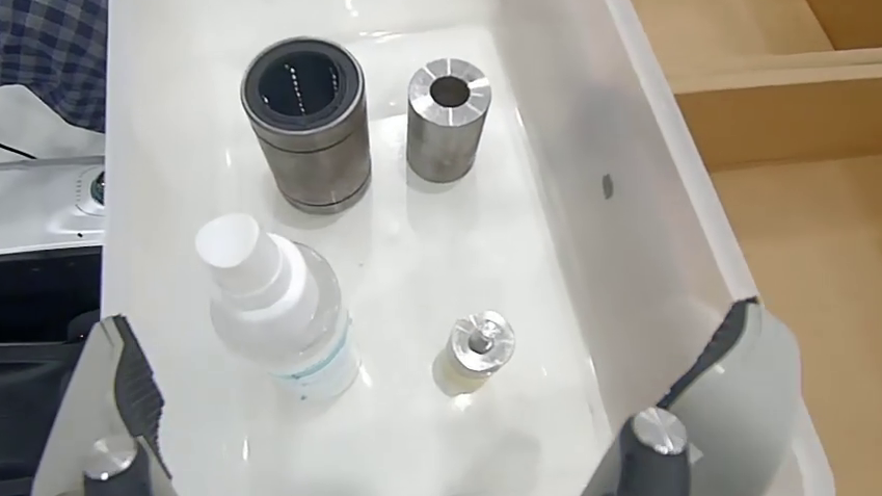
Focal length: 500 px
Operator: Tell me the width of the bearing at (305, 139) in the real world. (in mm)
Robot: Approx. 47 mm.
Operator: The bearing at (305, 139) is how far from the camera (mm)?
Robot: Approx. 201 mm.
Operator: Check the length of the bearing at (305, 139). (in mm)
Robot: Approx. 78 mm.
